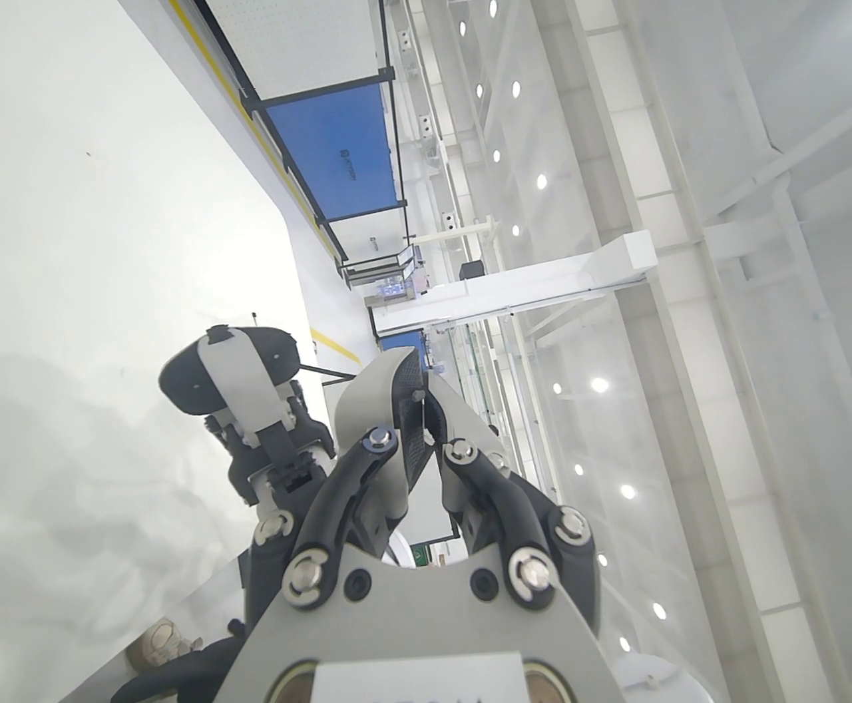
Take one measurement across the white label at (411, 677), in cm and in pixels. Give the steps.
Actual size: about 3.3 cm
Edges: (315, 677), (524, 677)
Apparent size = 524 - 315 = 209 px
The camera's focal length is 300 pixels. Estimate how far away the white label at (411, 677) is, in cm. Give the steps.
Distance = focal length * actual size / apparent size = 300 * 3.3 / 209 = 4.7 cm
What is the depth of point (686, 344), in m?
2.467
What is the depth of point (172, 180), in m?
0.326
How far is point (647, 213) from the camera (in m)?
2.602
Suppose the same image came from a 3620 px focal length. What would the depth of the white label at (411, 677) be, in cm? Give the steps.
Distance = focal length * actual size / apparent size = 3620 * 3.3 / 209 = 57.2 cm
